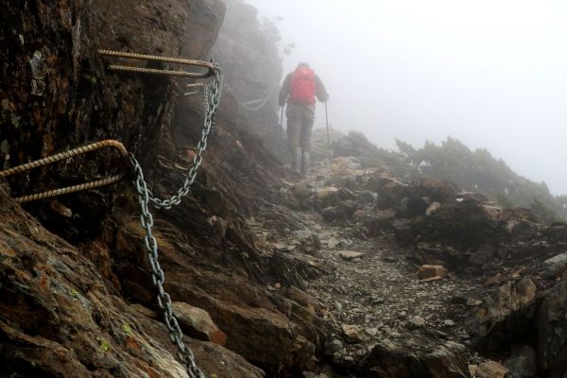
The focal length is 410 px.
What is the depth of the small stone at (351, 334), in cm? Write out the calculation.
Endpoints: (342, 333), (360, 333)
True size ≈ 28.9 cm
Size in the image = 360 − 342 = 18 px
Distance = focal length × true size ÷ size in the image = 410 × 28.9 ÷ 18 = 658.3 cm
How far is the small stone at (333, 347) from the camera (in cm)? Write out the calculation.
Endpoints: (324, 346), (343, 346)
True size ≈ 27.6 cm
Size in the image = 343 − 324 = 19 px
Distance = focal length × true size ÷ size in the image = 410 × 27.6 ÷ 19 = 595.6 cm
